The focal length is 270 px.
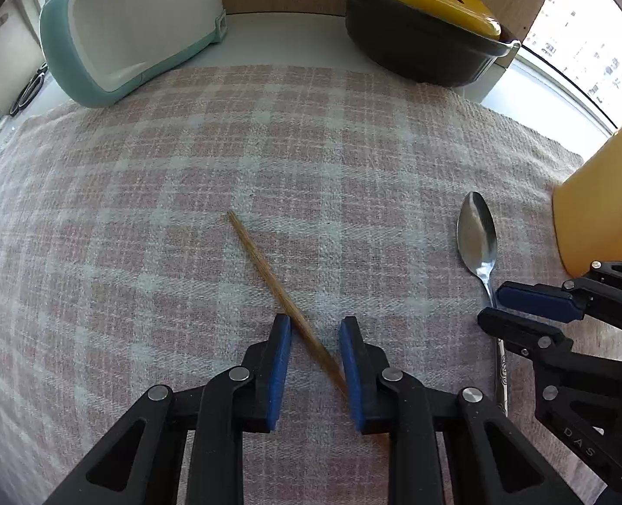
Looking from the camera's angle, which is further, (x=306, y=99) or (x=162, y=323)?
(x=306, y=99)

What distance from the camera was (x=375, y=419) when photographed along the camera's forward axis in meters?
0.06

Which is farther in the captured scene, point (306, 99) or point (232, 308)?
point (306, 99)

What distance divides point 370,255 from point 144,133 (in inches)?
7.09

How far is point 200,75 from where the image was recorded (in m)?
0.18

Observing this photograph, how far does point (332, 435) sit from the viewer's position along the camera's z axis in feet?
0.37

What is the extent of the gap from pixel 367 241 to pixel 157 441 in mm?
130

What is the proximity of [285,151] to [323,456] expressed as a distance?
17.5 centimetres

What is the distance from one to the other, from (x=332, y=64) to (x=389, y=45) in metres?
0.05

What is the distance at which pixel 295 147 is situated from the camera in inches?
6.24

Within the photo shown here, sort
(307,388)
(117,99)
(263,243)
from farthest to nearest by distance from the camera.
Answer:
(117,99) > (263,243) > (307,388)

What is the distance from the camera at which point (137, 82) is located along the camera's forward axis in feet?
0.54

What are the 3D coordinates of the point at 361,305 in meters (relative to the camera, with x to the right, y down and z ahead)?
(0.025, 0.027, 0.133)

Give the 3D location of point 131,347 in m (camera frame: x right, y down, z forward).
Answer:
(-0.099, 0.052, 0.117)

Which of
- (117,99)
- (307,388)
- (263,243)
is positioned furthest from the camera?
(117,99)

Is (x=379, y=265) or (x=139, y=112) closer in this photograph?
(x=379, y=265)

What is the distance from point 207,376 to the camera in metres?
0.12

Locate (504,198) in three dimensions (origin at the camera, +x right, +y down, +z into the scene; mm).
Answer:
(146, -42, 161)

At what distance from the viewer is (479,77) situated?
22.0 cm

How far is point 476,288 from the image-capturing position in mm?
139

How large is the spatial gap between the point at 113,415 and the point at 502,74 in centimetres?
53.5

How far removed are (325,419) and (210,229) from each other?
0.382ft

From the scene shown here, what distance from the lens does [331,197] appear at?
149mm
